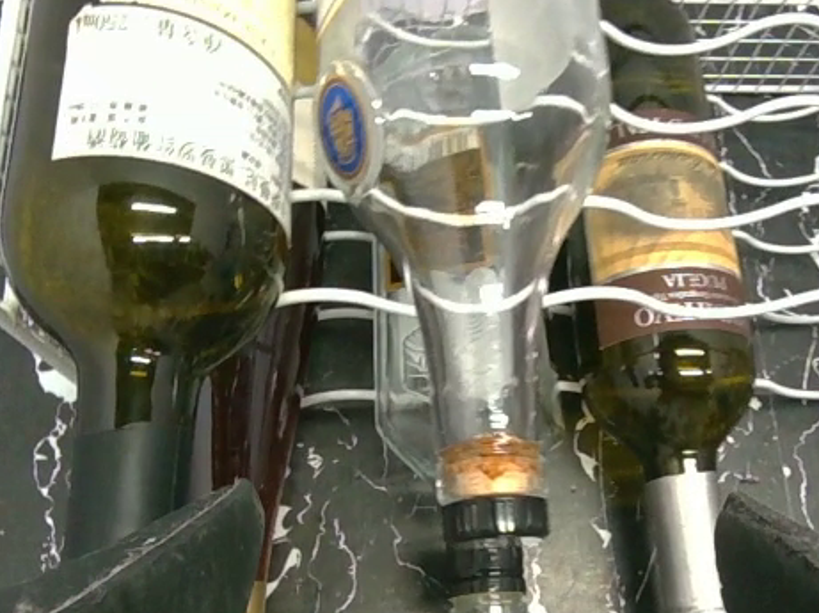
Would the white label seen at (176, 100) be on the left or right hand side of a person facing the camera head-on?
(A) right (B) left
A

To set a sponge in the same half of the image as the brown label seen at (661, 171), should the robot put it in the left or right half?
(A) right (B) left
A

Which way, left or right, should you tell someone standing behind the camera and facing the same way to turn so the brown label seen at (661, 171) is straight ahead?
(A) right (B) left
A

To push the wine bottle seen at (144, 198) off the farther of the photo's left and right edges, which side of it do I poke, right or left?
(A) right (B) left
B

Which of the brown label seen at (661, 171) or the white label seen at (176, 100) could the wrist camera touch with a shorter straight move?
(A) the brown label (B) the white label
B

